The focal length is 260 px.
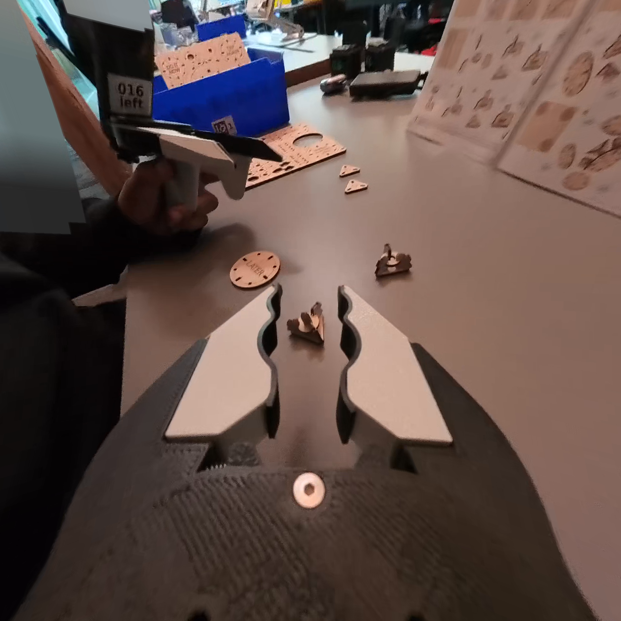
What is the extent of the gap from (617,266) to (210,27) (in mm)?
2288

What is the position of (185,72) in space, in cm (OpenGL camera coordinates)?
(-26.1, 49.4, -54.2)

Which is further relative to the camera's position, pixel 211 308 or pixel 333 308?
pixel 211 308

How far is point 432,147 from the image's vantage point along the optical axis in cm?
36.5

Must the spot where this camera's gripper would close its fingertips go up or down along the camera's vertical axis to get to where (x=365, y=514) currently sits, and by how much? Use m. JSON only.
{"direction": "down", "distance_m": 0.051}

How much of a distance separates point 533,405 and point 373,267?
0.150 meters

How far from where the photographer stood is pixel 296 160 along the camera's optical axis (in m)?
0.406

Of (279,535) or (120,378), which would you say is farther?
(120,378)

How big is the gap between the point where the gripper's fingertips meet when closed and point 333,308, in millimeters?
73

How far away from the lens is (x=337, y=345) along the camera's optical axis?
0.199 m

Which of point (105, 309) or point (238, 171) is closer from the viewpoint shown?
point (238, 171)

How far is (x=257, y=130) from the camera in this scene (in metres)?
0.518

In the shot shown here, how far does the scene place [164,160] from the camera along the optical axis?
0.228 meters

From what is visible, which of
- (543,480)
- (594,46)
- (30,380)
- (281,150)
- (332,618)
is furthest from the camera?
(281,150)

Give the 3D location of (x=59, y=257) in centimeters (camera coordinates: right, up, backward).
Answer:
(-28.4, 6.0, -29.5)

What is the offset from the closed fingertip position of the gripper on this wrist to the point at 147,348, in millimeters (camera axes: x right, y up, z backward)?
(-143, -48, -77)

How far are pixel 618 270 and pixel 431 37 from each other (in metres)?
2.993

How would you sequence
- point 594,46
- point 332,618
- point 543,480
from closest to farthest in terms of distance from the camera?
1. point 332,618
2. point 543,480
3. point 594,46

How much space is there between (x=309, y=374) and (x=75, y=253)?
0.310m

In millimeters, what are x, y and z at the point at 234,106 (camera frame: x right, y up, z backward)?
(-137, 369, -472)

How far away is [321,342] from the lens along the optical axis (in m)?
0.199

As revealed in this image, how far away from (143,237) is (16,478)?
9.57 inches

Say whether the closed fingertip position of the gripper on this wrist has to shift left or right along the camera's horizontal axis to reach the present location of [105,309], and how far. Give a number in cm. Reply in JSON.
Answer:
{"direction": "left", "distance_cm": 23.1}

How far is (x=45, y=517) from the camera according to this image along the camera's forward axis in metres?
0.161

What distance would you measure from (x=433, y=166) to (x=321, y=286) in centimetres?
23.8

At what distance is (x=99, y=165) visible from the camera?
1.571 metres

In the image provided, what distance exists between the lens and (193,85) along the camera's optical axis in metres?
0.424
